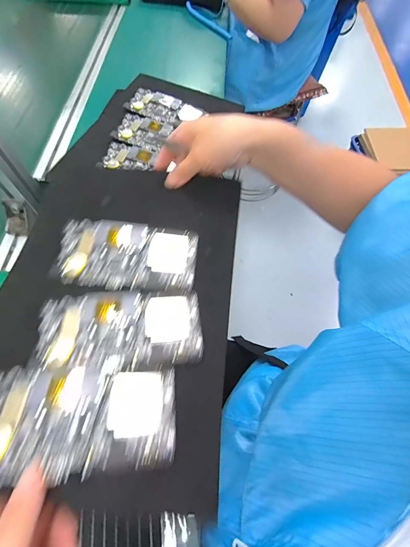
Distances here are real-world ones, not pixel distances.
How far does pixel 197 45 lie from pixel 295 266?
0.725m

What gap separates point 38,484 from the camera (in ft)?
0.598

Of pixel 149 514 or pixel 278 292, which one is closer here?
pixel 149 514

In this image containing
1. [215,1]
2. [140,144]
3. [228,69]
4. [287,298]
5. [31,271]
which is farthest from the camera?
[287,298]

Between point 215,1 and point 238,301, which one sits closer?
point 215,1

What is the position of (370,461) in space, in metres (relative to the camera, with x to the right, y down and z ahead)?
(0.118, 0.134, 0.191)

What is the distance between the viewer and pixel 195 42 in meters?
0.676

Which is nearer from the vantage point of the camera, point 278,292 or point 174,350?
point 174,350

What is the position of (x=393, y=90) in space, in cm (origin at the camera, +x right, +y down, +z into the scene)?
(111.5, -108.0, 157.6)

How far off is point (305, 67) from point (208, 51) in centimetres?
35.0

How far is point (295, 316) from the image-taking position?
103.2 cm

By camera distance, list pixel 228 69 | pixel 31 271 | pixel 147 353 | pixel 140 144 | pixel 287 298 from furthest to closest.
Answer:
pixel 287 298 > pixel 228 69 > pixel 140 144 > pixel 31 271 > pixel 147 353

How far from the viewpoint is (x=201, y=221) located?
1.087ft

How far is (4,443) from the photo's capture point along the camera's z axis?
19.8cm

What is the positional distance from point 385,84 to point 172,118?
1.759m

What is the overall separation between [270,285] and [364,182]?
74.7 cm

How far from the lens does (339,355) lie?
234 millimetres

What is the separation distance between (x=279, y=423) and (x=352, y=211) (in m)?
0.273

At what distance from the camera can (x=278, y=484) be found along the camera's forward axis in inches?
9.00

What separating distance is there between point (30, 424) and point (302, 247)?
0.894m

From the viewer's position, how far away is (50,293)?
27.9cm

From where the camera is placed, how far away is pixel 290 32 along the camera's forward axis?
686 millimetres

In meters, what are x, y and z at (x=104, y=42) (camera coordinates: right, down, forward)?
(-0.240, -0.551, 0.638)
